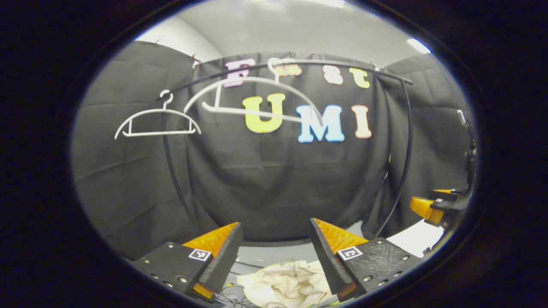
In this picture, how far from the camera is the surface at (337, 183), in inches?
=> It's 29.8 inches away.
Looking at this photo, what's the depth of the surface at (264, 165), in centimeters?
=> It's about 87.4 centimeters away.
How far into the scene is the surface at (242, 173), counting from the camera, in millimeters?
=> The camera is 889 millimeters from the surface at (242, 173).
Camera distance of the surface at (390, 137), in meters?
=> Close to 0.612 meters.
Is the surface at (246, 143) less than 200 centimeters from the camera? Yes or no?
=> yes
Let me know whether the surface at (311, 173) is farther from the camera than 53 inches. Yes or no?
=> no
